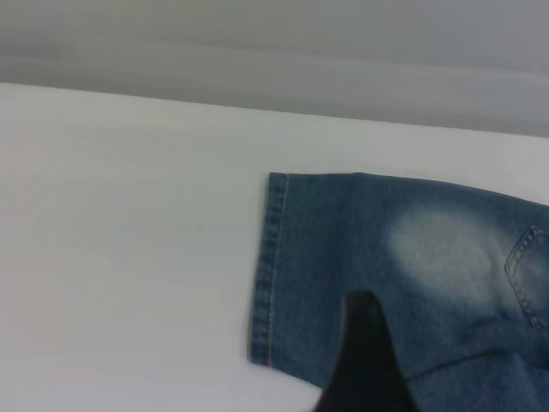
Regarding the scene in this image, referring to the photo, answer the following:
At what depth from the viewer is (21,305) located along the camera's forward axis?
418mm

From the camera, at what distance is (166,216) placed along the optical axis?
48.1 centimetres

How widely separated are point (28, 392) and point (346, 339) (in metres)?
0.36

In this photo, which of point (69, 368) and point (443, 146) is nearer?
point (69, 368)

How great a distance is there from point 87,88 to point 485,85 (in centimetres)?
46.1

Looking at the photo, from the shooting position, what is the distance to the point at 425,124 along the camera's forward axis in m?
0.68

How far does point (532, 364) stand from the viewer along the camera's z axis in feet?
1.46

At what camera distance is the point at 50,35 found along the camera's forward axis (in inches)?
21.12

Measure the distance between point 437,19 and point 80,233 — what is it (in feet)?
1.33

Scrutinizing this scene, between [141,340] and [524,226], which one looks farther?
[524,226]

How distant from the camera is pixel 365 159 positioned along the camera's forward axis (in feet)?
1.83

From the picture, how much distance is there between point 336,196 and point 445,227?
0.364 feet

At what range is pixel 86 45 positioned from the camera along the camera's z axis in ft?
1.80

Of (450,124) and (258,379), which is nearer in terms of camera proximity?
(258,379)

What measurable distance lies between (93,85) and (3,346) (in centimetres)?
31.5

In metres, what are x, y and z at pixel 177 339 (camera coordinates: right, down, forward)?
(-0.083, 0.103, 0.426)

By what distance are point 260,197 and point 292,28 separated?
0.18m

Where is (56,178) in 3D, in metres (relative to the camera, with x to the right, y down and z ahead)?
(-0.203, -0.030, 0.481)

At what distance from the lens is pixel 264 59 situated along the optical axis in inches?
22.60

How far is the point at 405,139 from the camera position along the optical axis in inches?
22.90

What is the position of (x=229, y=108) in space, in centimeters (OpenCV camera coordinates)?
(-5.4, -11.1, 56.1)
